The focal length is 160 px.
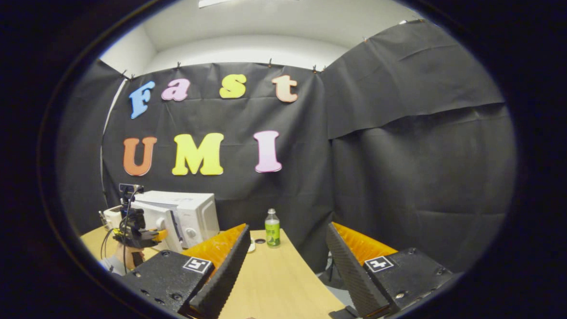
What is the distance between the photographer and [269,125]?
1.049 metres

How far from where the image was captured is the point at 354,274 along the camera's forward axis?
0.199 ft

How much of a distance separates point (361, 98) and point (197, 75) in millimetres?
1169

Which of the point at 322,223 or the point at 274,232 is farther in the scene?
the point at 322,223

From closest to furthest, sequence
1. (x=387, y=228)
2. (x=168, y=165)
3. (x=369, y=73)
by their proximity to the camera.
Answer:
(x=387, y=228) → (x=369, y=73) → (x=168, y=165)

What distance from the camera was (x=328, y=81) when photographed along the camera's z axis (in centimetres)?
106.8

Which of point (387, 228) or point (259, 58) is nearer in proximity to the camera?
point (387, 228)

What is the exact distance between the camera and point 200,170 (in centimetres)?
88.8

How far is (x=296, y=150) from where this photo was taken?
3.487ft

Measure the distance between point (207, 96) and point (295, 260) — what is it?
1.212 meters

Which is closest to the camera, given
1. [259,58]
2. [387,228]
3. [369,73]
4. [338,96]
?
[387,228]

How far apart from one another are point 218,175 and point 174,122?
527 millimetres

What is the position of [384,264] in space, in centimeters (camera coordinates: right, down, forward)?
(5.9, 6.8, 5.4)

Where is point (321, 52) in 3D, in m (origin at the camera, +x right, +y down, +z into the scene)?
(0.459, -1.471, 1.395)

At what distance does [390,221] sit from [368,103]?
688mm

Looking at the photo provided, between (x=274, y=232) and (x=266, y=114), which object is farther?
(x=266, y=114)

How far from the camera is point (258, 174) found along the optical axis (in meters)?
0.977

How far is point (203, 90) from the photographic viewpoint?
3.018 ft

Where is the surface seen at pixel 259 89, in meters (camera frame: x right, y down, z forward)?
(-0.182, -0.610, 1.064)

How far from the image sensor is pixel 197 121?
90.6cm

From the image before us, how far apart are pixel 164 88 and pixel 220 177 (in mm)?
916

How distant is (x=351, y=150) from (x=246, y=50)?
1.354 m

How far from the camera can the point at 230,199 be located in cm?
90.7
